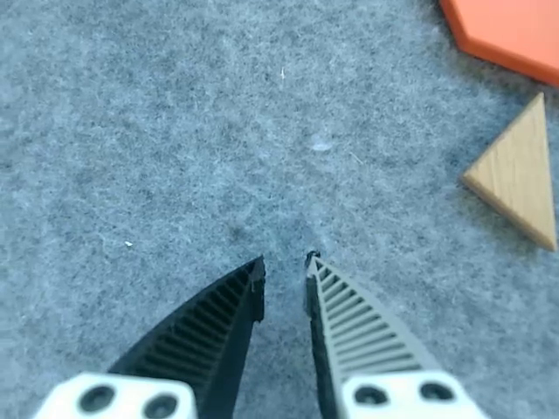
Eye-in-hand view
please estimate depth for the point at [64, 295]
Report lengths in mm. Leave out the unit.
Answer: 148
Could you estimate how far the point at [182, 291] is from the camera? Report lengths in mm. Leave out the unit.
Answer: 140
200 millimetres — is the small wooden triangle near [522, 179] closer than that to the camera? Answer yes or no.
Answer: yes
How far from the orange parallelogram near [511, 30] is the small wooden triangle near [522, 179]? Report lengths in mm. Leave out the unit.
Answer: 47
Can you tell how far the orange parallelogram near [511, 30] is from the camera? Report lengths in mm. Leave out the unit.
Answer: 124
How far does the point at [171, 122] lie from the point of view of this shot? Report lengths in mm. Leave out the unit.
Answer: 148
Give me the range from the camera to the point at [263, 223]. Report lengths in mm. Leave out the unit.
Answer: 138
